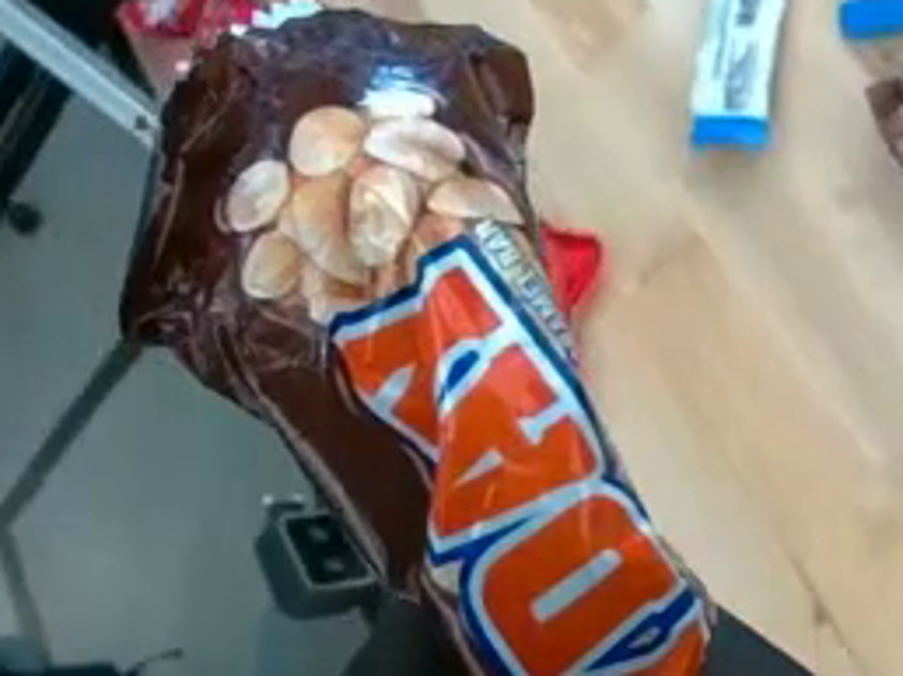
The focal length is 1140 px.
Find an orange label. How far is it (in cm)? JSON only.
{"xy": [579, 600], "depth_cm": 7.9}
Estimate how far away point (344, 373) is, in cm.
8.6
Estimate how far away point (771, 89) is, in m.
0.444
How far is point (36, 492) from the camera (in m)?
2.491
